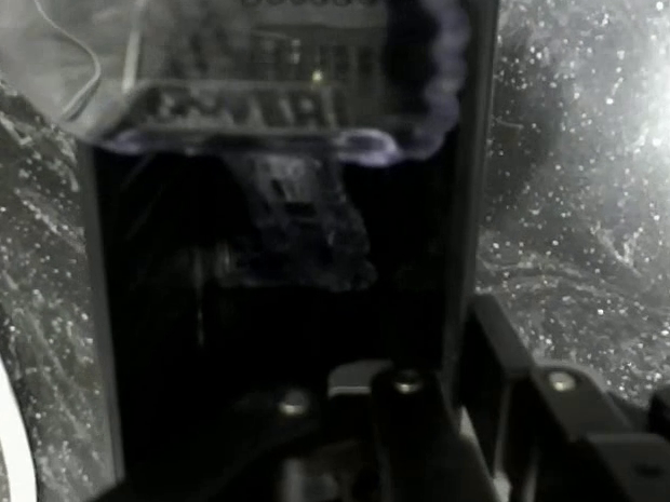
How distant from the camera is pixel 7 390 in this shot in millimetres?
279

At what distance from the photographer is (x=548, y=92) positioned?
9.34 inches

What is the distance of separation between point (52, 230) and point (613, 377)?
192 mm

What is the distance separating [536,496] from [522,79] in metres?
0.14

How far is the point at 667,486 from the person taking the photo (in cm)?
9.6

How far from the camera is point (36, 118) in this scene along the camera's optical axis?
247 millimetres

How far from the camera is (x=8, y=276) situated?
10.51 inches

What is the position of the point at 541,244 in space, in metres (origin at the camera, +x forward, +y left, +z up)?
(0.253, -0.064, 0.002)

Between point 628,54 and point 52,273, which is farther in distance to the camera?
point 52,273

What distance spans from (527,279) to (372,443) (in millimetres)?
149

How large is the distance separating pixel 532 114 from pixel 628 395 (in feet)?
0.33

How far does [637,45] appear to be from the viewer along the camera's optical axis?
0.757 ft

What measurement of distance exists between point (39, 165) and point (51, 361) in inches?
2.81

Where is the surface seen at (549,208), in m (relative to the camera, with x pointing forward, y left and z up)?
(0.249, -0.066, 0.013)

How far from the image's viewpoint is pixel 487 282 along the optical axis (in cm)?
25.8

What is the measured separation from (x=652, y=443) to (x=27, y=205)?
0.21 meters

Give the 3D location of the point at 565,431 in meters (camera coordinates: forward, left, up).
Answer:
(0.112, -0.032, -0.025)

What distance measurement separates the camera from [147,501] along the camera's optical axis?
97 millimetres

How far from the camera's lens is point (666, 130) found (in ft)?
0.78
